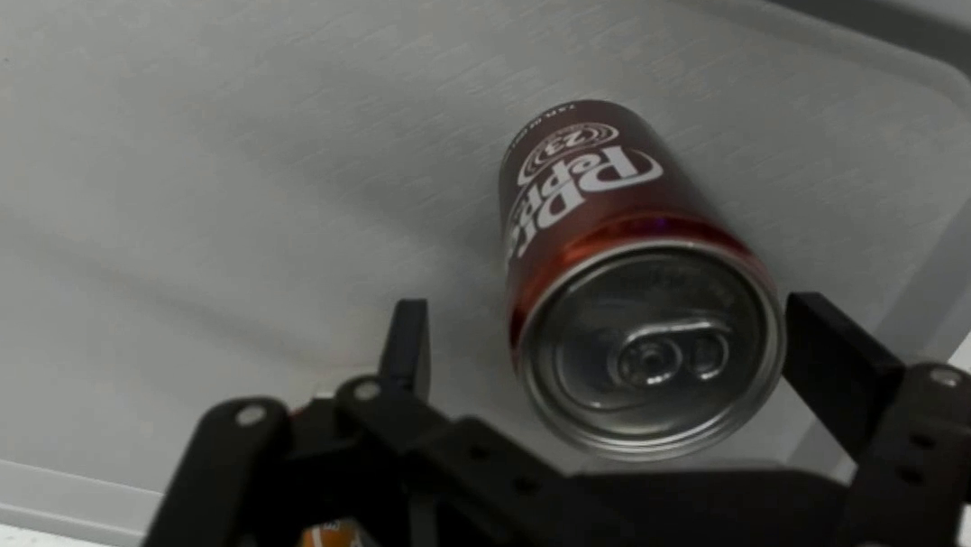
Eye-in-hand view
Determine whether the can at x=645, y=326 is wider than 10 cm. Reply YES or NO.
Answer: NO
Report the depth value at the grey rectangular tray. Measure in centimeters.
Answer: 21.7
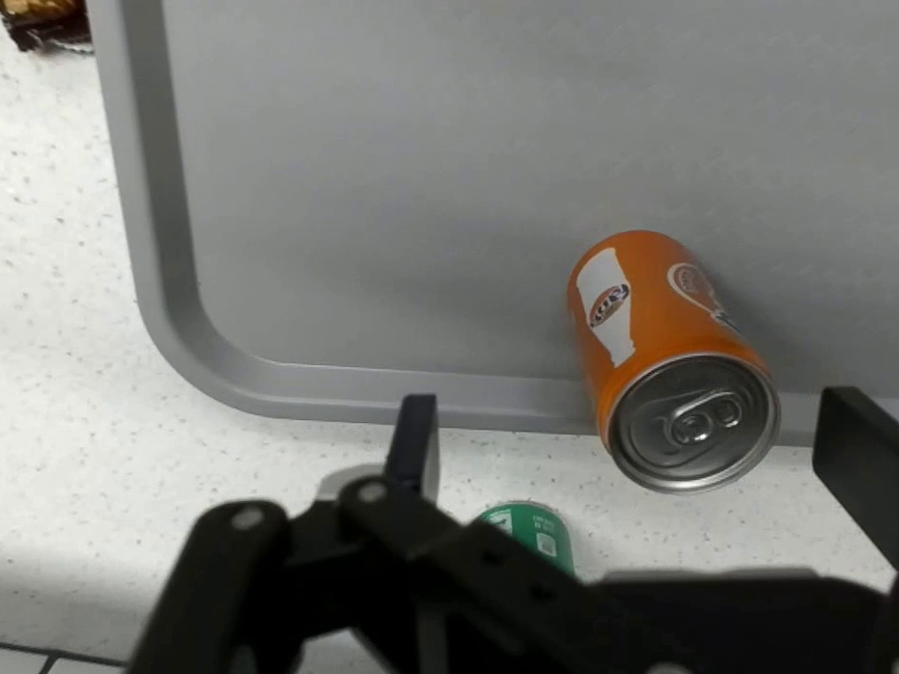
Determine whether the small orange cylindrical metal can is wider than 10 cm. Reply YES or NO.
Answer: NO
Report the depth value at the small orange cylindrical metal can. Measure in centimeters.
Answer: 21.8
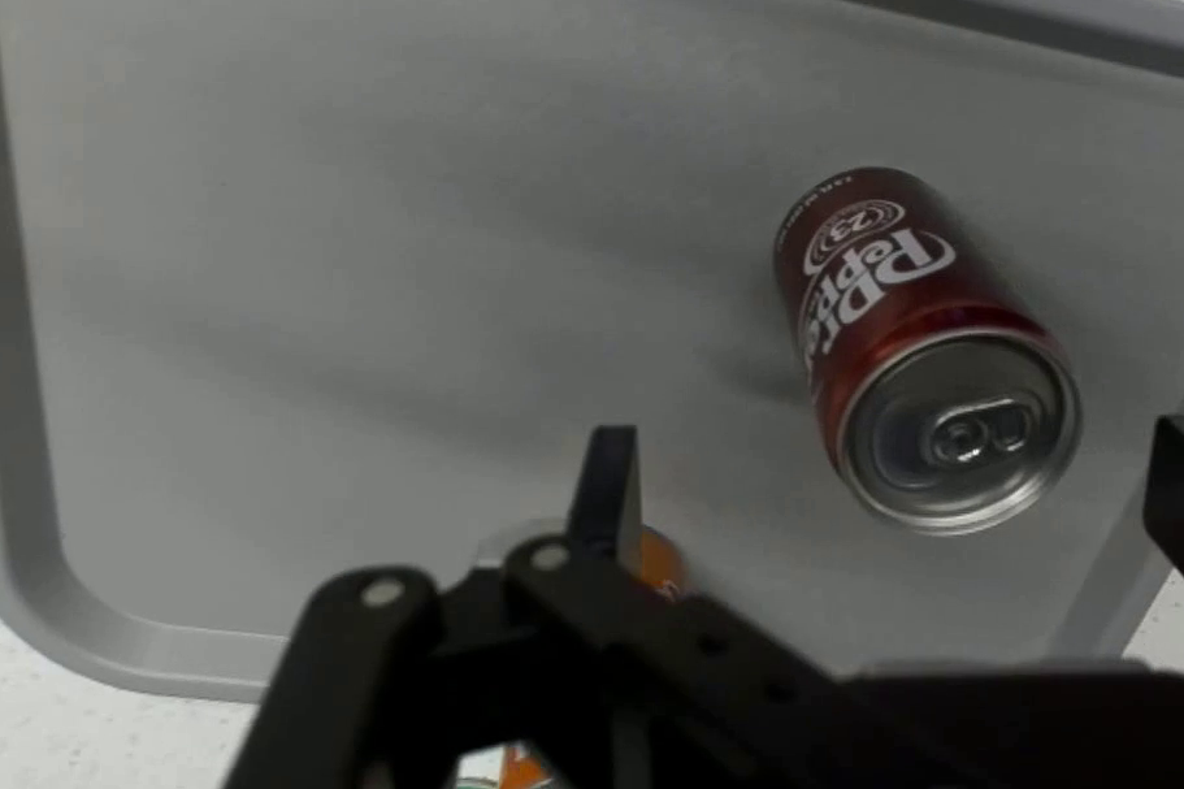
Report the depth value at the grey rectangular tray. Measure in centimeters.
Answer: 27.2
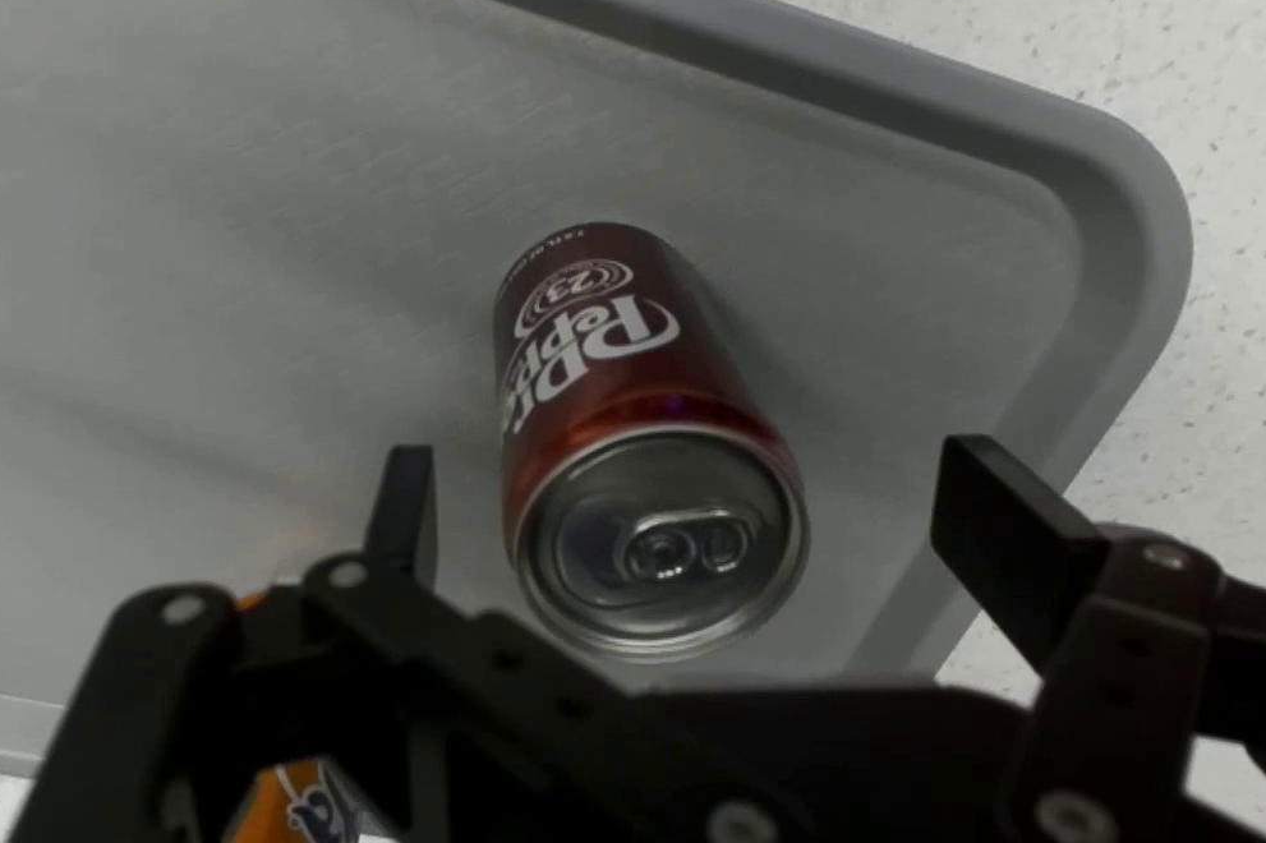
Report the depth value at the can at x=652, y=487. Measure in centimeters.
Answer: 16.4
